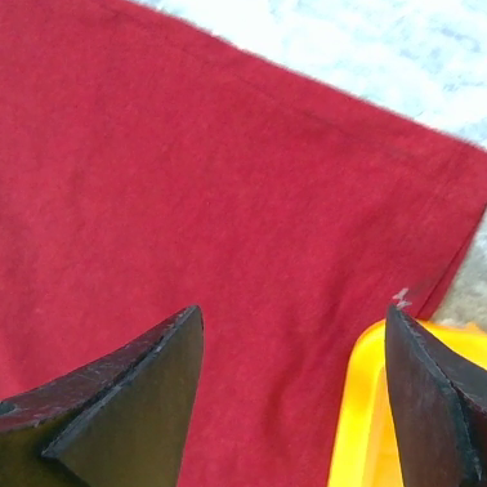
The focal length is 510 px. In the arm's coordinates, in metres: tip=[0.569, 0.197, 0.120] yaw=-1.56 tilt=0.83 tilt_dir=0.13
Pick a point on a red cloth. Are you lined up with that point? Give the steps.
Red cloth: pixel (106, 169)
Where the gripper would land, going straight down: (326, 284)
Gap right in the picture ≈ -0.114 m
Gap up in the picture ≈ 0.058 m
Picture right, in the arm's axes = (cos(yaw), sin(yaw)) = (cos(-1.56), sin(-1.56)) = (0.011, -1.000)
Picture up, in the arm's axes = (-sin(yaw), cos(yaw)) = (1.000, 0.011)
Move = gap right × picture right + gap up × picture up = -0.114 × (0.011, -1.000) + 0.058 × (1.000, 0.011) = (0.057, 0.115) m
New position = tip + move = (0.569, 0.197) + (0.057, 0.115) = (0.626, 0.312) m
Distance to move = √(0.057² + 0.115²) = 0.128 m
Lined up (within 0.02 m)? 0.128 ≥ 0.02, so no
